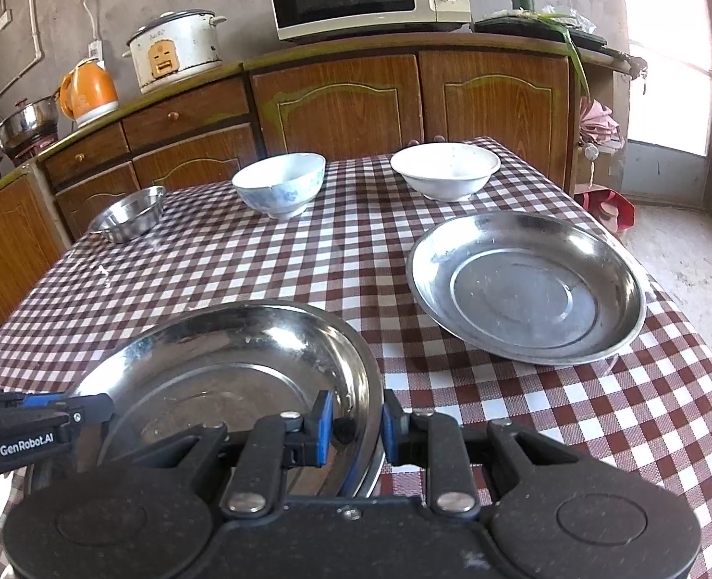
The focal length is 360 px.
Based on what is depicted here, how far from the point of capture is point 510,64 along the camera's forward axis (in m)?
0.626

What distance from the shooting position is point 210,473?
6.5cm

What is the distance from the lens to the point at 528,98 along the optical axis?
0.668 meters

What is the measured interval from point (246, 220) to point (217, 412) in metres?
0.363

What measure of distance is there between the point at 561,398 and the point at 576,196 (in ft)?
3.305

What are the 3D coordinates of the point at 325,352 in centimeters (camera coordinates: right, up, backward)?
(-1.5, -3.2, -18.0)

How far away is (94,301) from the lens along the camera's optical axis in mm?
385

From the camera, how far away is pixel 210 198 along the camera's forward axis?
0.586m

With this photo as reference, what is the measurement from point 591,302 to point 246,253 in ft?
1.217

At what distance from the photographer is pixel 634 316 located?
0.696ft

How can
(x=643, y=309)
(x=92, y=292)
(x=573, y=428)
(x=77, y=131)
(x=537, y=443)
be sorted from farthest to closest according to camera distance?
(x=77, y=131)
(x=92, y=292)
(x=643, y=309)
(x=573, y=428)
(x=537, y=443)

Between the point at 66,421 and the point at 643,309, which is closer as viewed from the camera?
the point at 66,421

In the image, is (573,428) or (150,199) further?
(150,199)

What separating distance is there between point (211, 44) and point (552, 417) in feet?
3.698

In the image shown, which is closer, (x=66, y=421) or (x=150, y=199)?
(x=66, y=421)

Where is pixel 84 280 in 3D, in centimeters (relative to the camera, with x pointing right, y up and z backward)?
(-41.9, 2.1, -43.7)

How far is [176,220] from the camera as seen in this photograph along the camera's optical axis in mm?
544

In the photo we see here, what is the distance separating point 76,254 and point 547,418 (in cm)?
74.0

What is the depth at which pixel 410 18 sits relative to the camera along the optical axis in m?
0.643

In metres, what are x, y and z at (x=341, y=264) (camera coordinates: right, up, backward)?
(-0.014, 0.025, -0.360)

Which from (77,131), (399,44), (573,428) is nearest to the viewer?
(573,428)

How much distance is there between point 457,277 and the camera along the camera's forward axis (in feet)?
1.029

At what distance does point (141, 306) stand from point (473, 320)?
0.351 m
